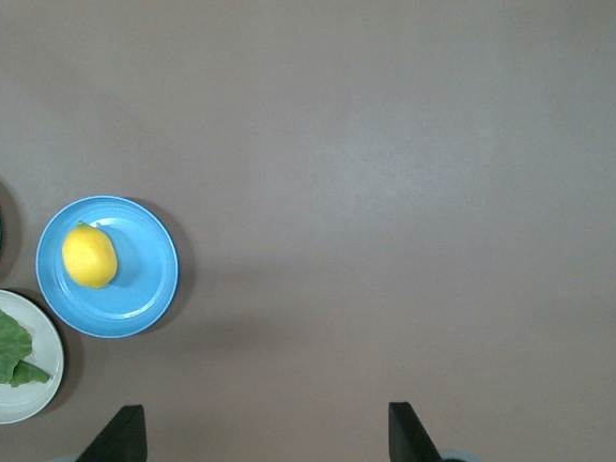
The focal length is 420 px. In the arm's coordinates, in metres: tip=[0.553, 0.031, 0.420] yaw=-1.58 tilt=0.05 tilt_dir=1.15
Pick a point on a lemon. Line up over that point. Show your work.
Lemon: pixel (90, 257)
Spot straight below the gripper: (298, 271)
Gap right in the picture ≈ -0.265 m
Gap up in the picture ≈ 0.030 m
Picture right, in the arm's axes = (cos(yaw), sin(yaw)) = (cos(-1.58), sin(-1.58)) = (-0.009, -1.000)
Picture up, in the arm's axes = (-sin(yaw), cos(yaw)) = (1.000, -0.009)
Move = gap right · picture right + gap up · picture up = -0.265 · (-0.009, -1.000) + 0.030 · (1.000, -0.009) = (0.032, 0.265) m
Target = tip + move = (0.553, 0.031) + (0.032, 0.265) = (0.585, 0.296) m
Distance to move = √(0.032² + 0.265²) = 0.267 m
Lined up already (within 0.02 m)? 0.267 ≥ 0.02, so no
